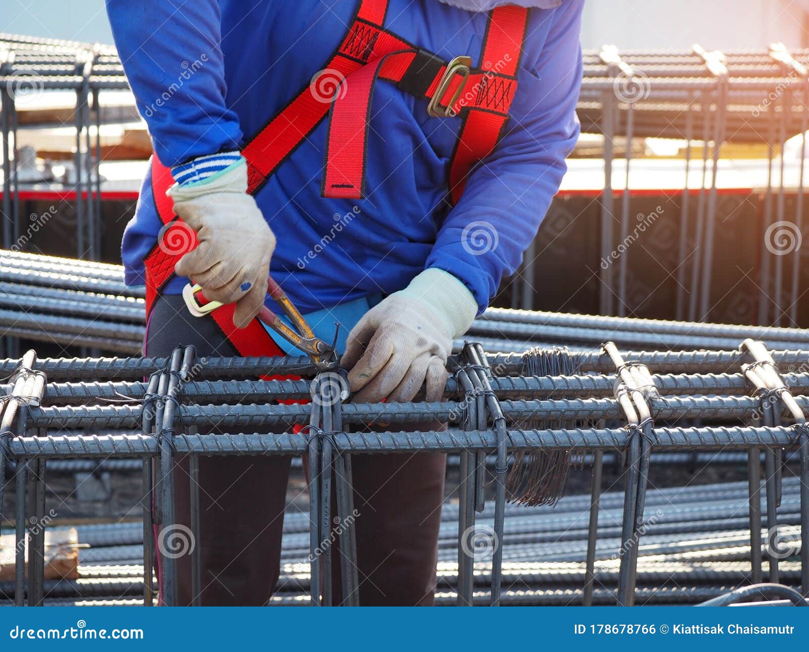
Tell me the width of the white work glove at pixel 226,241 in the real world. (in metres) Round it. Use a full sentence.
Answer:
From the image, the width of the white work glove at pixel 226,241 is estimated at 0.12m.
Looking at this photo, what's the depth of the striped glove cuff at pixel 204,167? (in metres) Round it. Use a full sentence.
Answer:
Seen from the camera, the striped glove cuff at pixel 204,167 lies at a depth of 1.67m.
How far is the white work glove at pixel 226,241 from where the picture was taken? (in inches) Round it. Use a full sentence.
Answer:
The distance from the camera to the white work glove at pixel 226,241 is 66in.
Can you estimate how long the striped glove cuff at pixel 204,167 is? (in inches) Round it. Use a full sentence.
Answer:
The real-world length of the striped glove cuff at pixel 204,167 comes to approximately 3in.
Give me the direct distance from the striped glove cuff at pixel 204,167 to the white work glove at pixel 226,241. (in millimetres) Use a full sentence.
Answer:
The vector from the striped glove cuff at pixel 204,167 to the white work glove at pixel 226,241 has a length of 93mm.
